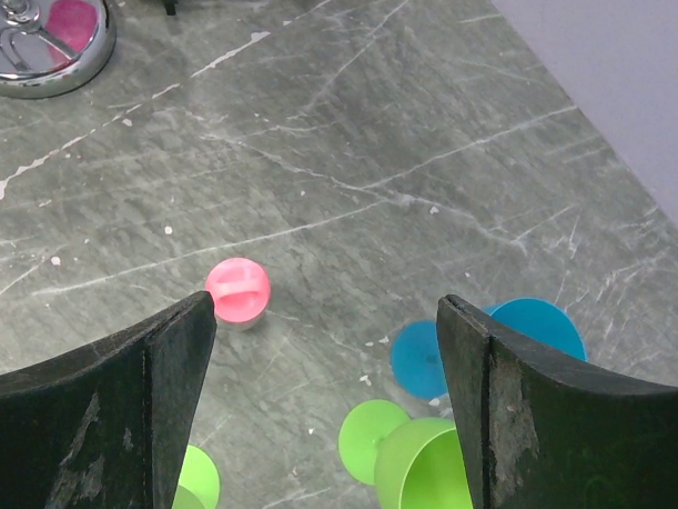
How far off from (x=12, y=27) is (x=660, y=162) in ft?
2.241

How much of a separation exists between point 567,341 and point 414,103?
0.307 meters

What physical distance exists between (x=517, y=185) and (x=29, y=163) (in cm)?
49.0

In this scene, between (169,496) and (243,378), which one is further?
(243,378)

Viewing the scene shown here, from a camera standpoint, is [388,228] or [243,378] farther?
[388,228]

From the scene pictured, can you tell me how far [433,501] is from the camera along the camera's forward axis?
0.316m

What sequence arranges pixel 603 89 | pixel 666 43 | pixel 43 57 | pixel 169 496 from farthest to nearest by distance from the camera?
1. pixel 603 89
2. pixel 666 43
3. pixel 43 57
4. pixel 169 496

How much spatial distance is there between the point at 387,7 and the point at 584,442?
542 mm

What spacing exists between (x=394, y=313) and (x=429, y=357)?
0.177ft

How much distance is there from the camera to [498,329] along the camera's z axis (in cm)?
10.9

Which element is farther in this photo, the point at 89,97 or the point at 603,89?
the point at 603,89

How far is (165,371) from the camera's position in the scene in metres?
0.105

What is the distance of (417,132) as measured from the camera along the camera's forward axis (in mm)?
478

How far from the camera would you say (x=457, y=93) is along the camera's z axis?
50.1 cm

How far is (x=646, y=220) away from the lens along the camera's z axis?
1.728 ft

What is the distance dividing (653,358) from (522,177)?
0.832 feet

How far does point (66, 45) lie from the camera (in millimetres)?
391

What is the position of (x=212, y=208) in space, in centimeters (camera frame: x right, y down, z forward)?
(-11.9, -4.3, 41.1)

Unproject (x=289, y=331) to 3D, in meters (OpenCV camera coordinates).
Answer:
(-0.046, 0.071, 0.405)

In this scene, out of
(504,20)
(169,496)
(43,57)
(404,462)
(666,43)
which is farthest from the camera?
(504,20)

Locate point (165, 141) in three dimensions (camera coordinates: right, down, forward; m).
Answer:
(-0.165, -0.107, 0.414)

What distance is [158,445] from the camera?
0.333 ft

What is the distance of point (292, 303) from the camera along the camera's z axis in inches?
16.16
